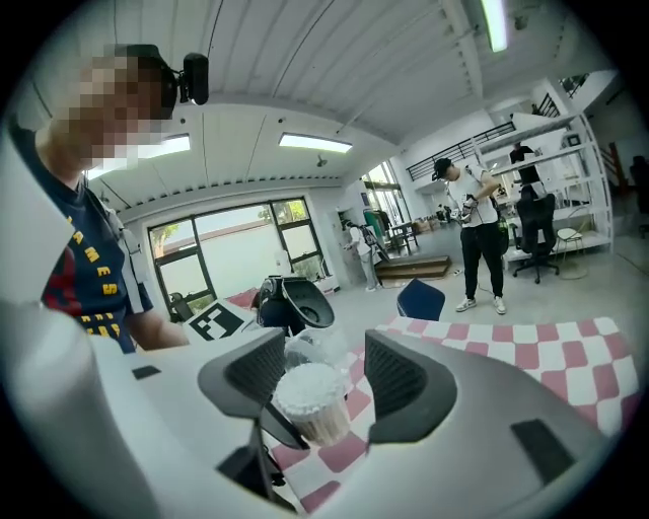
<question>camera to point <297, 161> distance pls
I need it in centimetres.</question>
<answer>Maybe 277.6 cm.</answer>
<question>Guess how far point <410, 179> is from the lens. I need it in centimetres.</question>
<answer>Looks like 438.6 cm.</answer>
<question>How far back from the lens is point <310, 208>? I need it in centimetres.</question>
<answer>Somewhere near 386.2 cm.</answer>
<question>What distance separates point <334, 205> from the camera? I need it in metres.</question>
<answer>That's 4.116 m.</answer>
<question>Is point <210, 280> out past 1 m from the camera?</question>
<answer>Yes.</answer>
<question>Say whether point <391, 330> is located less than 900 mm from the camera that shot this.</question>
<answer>Yes.</answer>
